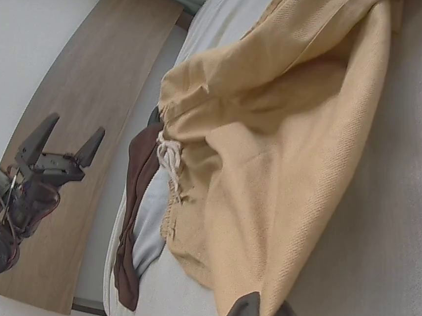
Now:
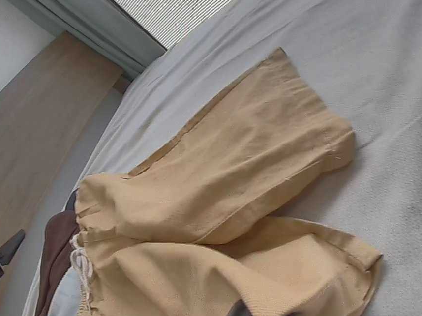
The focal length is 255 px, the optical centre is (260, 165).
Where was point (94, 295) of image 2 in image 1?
[183, 185]
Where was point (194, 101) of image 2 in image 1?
out of view
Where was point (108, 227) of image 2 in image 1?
[196, 90]
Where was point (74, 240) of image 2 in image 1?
[160, 136]
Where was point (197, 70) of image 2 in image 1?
out of view
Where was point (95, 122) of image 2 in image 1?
[164, 58]
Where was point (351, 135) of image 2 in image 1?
out of view
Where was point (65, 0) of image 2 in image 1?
out of view
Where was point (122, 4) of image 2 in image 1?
out of view
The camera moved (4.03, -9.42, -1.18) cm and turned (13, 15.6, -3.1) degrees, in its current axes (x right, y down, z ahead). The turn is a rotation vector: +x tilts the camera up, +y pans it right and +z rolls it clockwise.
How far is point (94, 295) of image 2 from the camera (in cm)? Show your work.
Match in image 1: (183, 185)
Lens distortion: too large to triangulate
Depth by eye ≈ 30.9 cm
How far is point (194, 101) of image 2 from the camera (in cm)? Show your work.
Match in image 1: out of view, so can't triangulate
Depth by eye ≈ 46.7 cm
